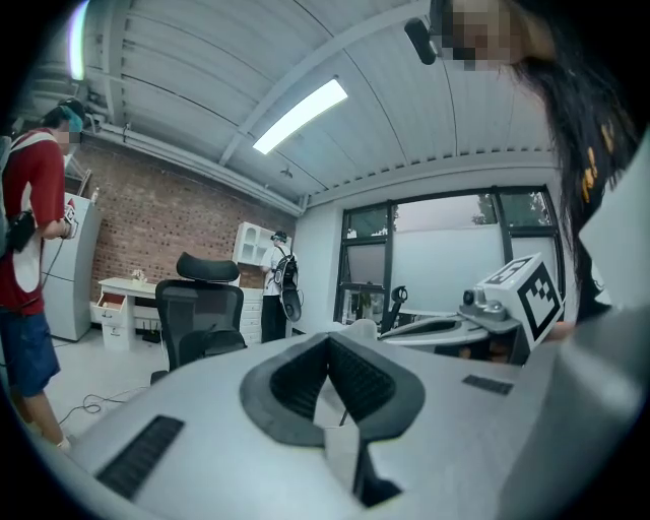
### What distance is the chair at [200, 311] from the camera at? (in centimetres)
68.6

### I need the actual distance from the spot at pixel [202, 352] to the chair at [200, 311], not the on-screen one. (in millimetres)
230

